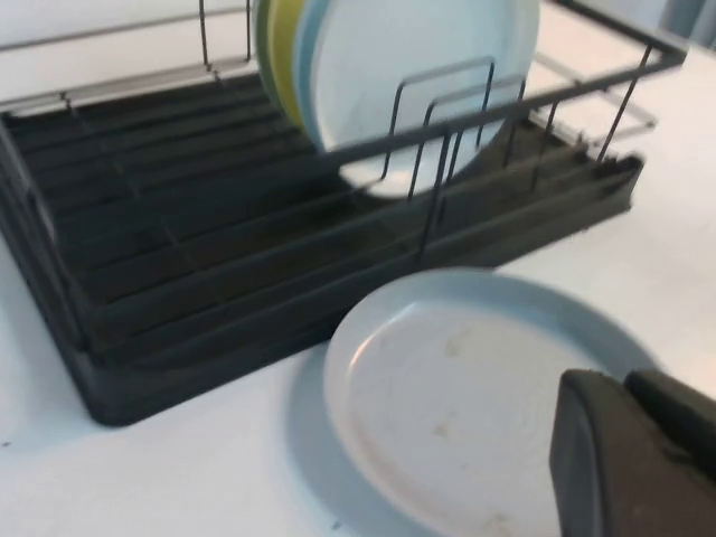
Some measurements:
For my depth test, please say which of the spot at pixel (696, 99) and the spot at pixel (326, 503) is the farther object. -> spot at pixel (696, 99)
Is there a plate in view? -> yep
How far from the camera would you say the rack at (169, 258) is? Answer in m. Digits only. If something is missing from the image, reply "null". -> 0.429
